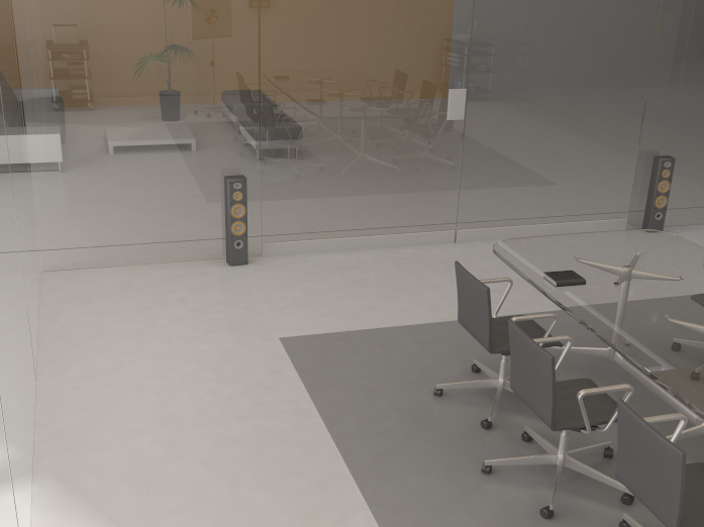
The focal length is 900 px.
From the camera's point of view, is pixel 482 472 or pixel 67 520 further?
pixel 482 472

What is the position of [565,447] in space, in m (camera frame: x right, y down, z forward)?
(1.05, 0.91, 4.37)

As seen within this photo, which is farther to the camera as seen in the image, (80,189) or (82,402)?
(80,189)

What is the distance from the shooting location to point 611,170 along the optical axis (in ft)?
26.4

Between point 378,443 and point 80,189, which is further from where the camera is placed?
point 80,189

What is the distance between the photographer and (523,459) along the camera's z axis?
4411mm

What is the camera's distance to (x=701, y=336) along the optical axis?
14.3 feet

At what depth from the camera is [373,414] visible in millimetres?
4978

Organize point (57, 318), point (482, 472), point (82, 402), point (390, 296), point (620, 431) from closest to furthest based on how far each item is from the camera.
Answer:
point (620, 431), point (482, 472), point (82, 402), point (57, 318), point (390, 296)

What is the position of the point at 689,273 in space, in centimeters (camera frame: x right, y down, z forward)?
(195, 6, 520)

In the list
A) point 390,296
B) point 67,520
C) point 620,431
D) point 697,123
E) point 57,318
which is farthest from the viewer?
point 697,123

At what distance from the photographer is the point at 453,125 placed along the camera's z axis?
7451 mm

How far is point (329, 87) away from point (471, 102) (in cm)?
122

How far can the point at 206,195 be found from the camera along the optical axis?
7.05 meters

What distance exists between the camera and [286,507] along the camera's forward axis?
415 centimetres

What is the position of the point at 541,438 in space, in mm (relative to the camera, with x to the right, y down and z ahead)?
(981, 905, 4587)

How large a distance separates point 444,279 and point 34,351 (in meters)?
3.13

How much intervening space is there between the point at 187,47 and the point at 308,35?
0.91m

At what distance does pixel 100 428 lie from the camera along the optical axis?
4.75 meters

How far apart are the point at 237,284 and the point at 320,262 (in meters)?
0.80

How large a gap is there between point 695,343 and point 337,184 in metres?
3.67

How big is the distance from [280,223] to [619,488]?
3.84m

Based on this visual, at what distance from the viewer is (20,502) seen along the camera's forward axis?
3.61 metres
